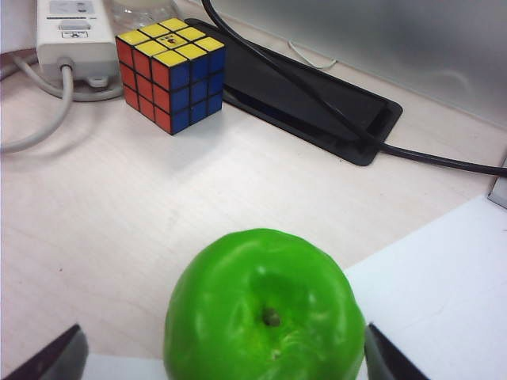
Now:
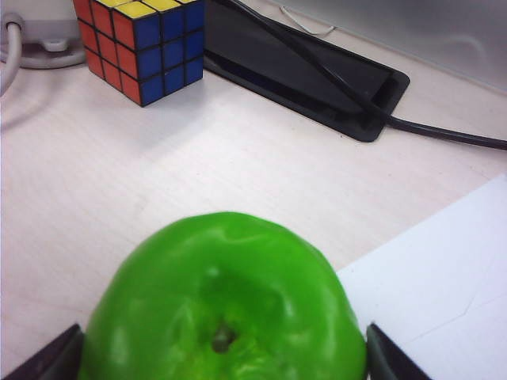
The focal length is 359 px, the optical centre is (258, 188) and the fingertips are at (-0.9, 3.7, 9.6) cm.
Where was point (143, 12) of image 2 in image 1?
[177, 60]
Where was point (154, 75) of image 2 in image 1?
[183, 109]
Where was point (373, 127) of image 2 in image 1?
[368, 152]
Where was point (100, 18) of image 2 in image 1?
[140, 63]
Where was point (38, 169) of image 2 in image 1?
[89, 188]
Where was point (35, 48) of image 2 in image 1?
[80, 84]
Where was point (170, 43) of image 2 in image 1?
[197, 84]
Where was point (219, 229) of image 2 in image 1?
[257, 241]
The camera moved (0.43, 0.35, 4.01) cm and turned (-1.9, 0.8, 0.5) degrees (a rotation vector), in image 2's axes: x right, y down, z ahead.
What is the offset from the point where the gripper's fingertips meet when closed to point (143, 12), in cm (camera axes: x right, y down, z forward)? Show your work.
Match in image 1: (177, 60)
Lens distortion: small
Without the rotation = (177, 60) rotated by (1.9, -0.8, -0.5) degrees = (169, 47)
Disparity in y = 47 - 12 = 35 px
Pixels from centre = 47 - 188 = -141 px
Depth = (focal length · move down - pixels from centre · move ahead) / disparity = (359 · 0.35 - (-141) · 4.01) / 35 = (125.65 - (-565.41)) / 35 = 691.06 / 35 = 19.7 cm
Right of the camera = (x - centre x) · depth / focal length = (143 - 258) · 19.7 / 359 = -6.3 cm
Down from the camera = (y - centre y) · depth / focal length = (12 - 188) · 19.7 / 359 = -9.7 cm
Offset = (right, down, depth) - fingertips = (-6.3, -9.7, 19.7) - (-0.9, 3.7, 9.6) = (-5.4, -13.4, 10.1) cm
Between the fingers? no
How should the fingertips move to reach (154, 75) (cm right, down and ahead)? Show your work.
Match in image 1: (183, 109)
Lens distortion: small
Without the rotation = (183, 109) rotated by (1.9, -0.8, -0.5) degrees = (176, 97)
Disparity in x = 176 - 154 = 22 px
Pixels from centre = 176 - 258 = -82 px
Depth = (focal length · move right - pixels from centre · move ahead) / disparity = (359 · 0.43 - (-82) · 4.01) / 22 = (154.37 - (-328.82)) / 22 = 483.19 / 22 = 22.0 cm
Right of the camera = (x - centre x) · depth / focal length = (154 - 258) · 22.0 / 359 = -6.4 cm
Down from the camera = (y - centre y) · depth / focal length = (75 - 188) · 22.0 / 359 = -6.9 cm
Offset = (right, down, depth) - fingertips = (-6.4, -6.9, 22.0) - (-0.9, 3.7, 9.6) = (-5.5, -10.6, 12.4) cm
Between the fingers? no
